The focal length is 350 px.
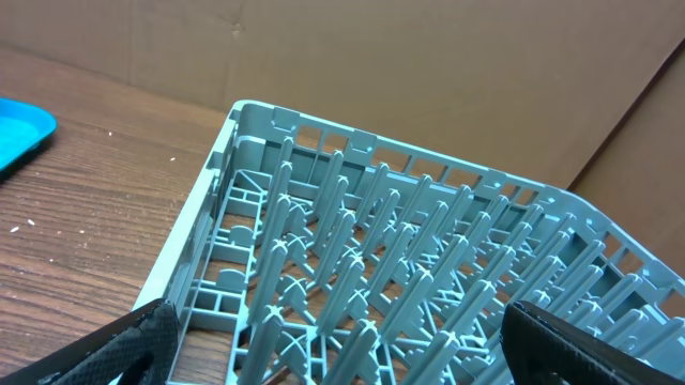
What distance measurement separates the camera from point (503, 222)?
46.1cm

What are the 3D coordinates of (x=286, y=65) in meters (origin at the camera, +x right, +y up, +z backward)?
(-0.084, 0.198, -0.547)

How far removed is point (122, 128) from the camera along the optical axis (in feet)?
1.446

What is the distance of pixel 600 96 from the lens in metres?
0.572

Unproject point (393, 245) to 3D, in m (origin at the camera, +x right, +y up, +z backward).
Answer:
(0.047, -0.047, -0.303)

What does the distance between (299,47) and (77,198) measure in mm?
362

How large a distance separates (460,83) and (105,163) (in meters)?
0.510

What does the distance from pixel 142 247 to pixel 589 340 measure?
0.318 metres

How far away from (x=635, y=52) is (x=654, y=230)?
0.905 ft

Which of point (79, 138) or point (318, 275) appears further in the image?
point (79, 138)

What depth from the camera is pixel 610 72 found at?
552mm

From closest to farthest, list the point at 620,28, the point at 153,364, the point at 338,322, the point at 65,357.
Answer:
1. the point at 65,357
2. the point at 153,364
3. the point at 338,322
4. the point at 620,28

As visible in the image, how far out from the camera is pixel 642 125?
55.9cm

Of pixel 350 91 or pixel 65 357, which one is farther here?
pixel 350 91

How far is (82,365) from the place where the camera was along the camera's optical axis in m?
0.061

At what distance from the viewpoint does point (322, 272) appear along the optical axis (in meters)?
0.306

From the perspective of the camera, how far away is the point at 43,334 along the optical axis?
218mm

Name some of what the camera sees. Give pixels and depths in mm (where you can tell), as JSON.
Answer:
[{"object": "teal tray", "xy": [19, 127], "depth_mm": 374}, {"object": "grey rack", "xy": [407, 266]}]
